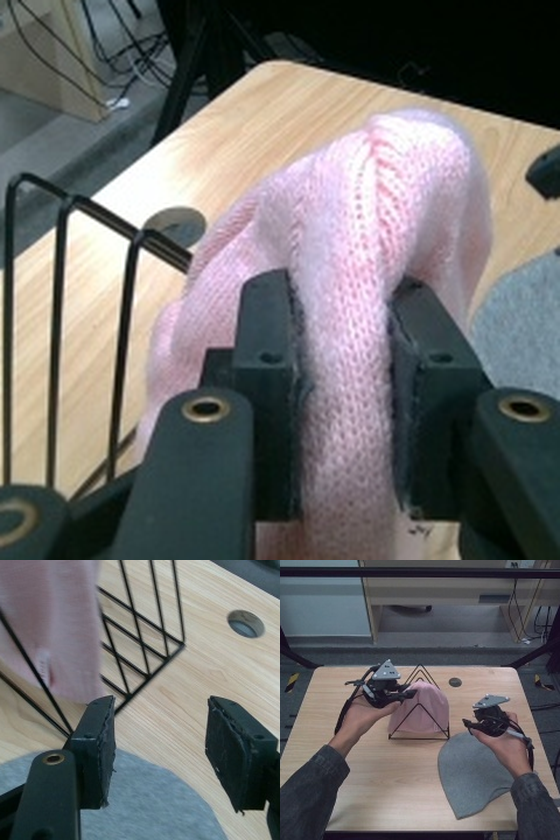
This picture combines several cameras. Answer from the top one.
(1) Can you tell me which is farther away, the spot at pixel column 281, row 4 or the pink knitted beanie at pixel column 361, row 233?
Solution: the spot at pixel column 281, row 4
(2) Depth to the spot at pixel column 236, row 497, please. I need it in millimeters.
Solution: 57 millimeters
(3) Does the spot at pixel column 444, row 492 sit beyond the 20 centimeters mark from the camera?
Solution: no
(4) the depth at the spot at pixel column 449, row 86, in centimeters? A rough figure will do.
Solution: 139 centimeters
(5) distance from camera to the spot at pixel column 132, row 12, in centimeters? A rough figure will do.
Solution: 204 centimeters
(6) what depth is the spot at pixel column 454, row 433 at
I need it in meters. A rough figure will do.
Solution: 0.08 meters
